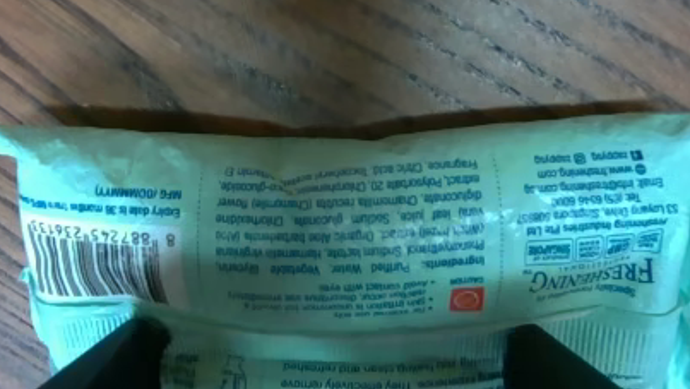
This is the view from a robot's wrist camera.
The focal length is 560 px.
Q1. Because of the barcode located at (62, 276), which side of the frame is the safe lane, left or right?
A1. Right.

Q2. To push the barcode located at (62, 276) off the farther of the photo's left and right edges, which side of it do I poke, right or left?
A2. Left.

